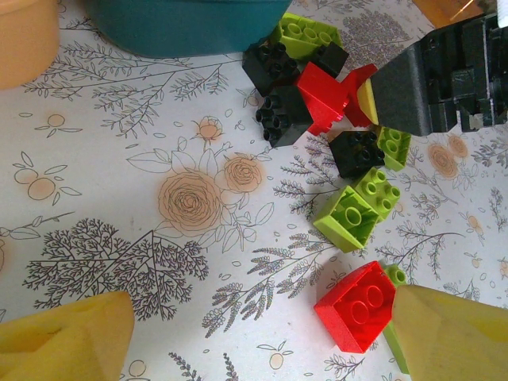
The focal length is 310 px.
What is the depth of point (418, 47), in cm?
19.1
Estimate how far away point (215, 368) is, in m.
0.158
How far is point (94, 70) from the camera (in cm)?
19.6
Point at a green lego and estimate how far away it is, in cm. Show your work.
Position in the image: (346, 220)
Edges: (327, 201), (367, 239)
Apparent size = √((367 − 327)² + (239 − 201)²) = 55 px
Actual size ≈ 3.5 cm
Depth = focal length × actual size ÷ apparent size = 310 × 3.5 ÷ 55 = 19.7 cm
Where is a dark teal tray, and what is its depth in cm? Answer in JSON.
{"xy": [151, 28], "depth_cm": 18.5}
